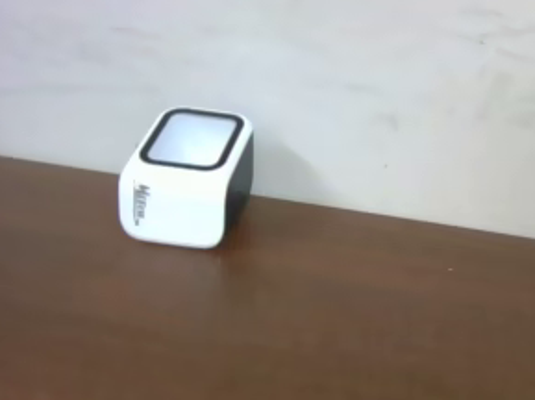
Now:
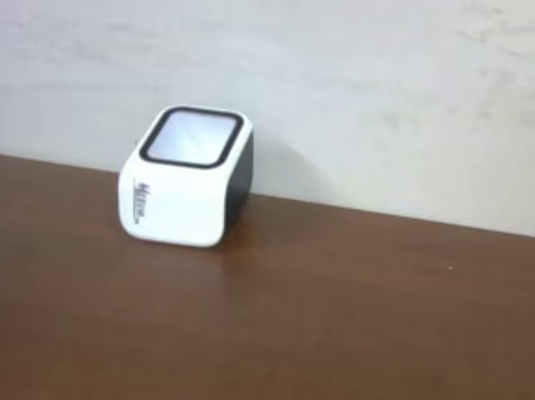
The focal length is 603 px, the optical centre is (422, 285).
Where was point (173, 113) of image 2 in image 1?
[173, 115]
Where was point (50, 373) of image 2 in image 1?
[50, 374]
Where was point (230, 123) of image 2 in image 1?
[230, 124]
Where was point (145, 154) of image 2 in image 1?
[145, 156]
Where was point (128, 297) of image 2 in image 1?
[128, 298]
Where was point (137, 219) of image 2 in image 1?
[138, 221]
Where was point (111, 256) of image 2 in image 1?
[112, 258]
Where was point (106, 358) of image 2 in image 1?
[106, 359]
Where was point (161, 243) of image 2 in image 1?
[162, 245]
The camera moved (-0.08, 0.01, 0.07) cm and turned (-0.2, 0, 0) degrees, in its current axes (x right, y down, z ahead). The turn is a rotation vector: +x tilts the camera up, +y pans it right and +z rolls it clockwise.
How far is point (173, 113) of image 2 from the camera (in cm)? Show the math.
Match in image 1: (173, 115)
Lens distortion: small
Corrected for the turn = (173, 115) rotated by (0.2, 0, 0) degrees = (173, 113)
Shift in x = 173 - 173 = 0 px, too small to triangulate
Depth ≈ 55.4 cm
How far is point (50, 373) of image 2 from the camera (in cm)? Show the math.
Match in image 1: (50, 374)
Lens distortion: small
Corrected for the turn = (50, 374) rotated by (0.2, 0, 0) degrees = (50, 372)
Shift in y = 372 - 373 = -1 px, too small to triangulate
Depth ≈ 36.2 cm
